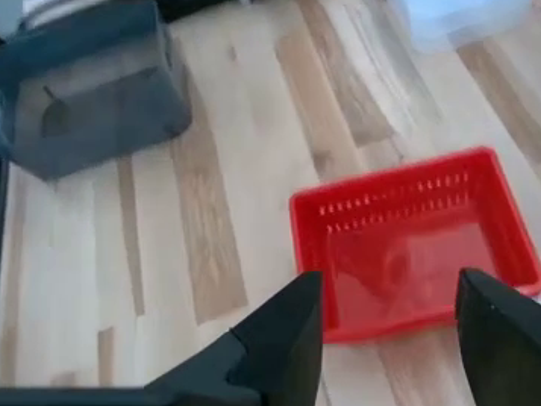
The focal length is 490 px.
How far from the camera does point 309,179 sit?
46.5cm

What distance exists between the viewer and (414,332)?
363mm

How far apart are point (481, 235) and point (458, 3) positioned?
245 mm

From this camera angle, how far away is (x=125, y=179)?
1.767 ft

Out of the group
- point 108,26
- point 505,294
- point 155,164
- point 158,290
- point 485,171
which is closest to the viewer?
point 505,294

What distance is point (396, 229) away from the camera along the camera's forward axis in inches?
15.60

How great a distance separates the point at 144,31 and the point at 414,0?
0.335m

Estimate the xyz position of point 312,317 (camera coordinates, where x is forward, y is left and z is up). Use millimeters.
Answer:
(85, -8, -20)

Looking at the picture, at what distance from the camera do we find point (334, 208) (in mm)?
383

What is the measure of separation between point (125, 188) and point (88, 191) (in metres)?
0.043

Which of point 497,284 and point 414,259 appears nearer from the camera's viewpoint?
point 497,284

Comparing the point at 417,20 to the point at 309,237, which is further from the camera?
the point at 417,20

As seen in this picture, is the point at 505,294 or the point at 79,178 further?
the point at 79,178

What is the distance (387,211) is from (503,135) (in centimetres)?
14.1

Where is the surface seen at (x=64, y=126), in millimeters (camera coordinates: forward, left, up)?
(607, 235, 88)

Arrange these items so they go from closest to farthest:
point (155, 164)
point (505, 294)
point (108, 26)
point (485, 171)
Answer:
point (505, 294) < point (485, 171) < point (155, 164) < point (108, 26)

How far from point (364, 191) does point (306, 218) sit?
49 millimetres

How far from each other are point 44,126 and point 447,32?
0.471 metres

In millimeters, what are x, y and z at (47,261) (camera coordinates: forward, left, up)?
(513, 215, -57)

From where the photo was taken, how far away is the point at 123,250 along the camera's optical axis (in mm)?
491

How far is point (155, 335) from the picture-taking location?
434 millimetres

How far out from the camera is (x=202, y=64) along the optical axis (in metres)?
0.599

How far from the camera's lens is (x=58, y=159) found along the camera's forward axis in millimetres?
545
